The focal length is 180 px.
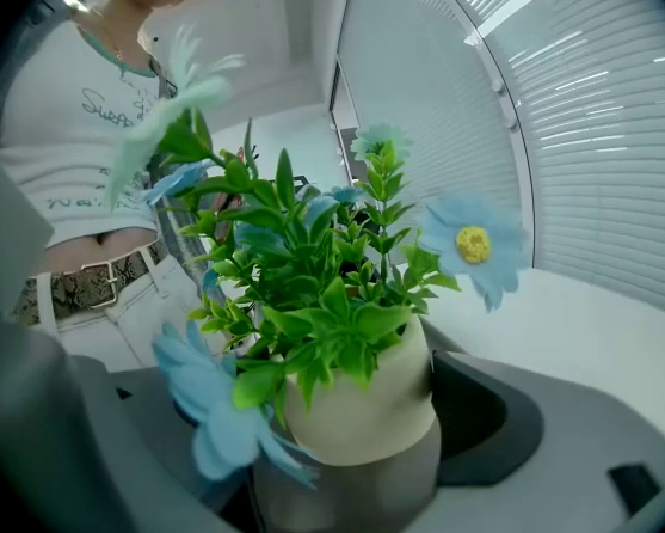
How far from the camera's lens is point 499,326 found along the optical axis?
0.177m

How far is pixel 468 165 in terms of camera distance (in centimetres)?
44.3

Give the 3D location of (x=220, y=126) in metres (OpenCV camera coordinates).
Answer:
(-1.581, -1.897, 1.920)

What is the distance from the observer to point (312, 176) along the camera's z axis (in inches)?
85.40

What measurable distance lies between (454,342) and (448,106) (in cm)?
70.7

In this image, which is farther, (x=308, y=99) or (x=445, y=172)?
(x=308, y=99)

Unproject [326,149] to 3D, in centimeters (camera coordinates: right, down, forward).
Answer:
(-9.9, -149.3, 209.4)

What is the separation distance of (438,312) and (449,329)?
4.8 cm

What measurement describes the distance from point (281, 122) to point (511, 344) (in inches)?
112.59

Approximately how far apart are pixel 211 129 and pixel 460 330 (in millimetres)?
3192

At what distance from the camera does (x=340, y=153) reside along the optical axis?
2105 millimetres

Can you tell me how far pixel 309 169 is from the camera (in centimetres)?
214.7

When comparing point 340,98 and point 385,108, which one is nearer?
point 385,108

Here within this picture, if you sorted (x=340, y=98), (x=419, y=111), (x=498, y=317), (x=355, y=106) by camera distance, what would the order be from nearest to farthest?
1. (x=498, y=317)
2. (x=419, y=111)
3. (x=355, y=106)
4. (x=340, y=98)

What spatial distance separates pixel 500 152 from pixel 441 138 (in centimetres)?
26.1

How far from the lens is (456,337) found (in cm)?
19.1

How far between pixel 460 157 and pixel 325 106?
92.97 inches

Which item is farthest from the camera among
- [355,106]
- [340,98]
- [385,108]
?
[340,98]

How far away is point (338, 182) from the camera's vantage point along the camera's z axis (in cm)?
219.1

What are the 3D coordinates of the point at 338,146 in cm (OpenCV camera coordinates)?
(5.3, -154.7, 208.2)

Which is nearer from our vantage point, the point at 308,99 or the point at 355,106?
the point at 355,106

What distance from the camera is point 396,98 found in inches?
25.25

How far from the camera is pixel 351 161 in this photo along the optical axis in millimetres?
2099
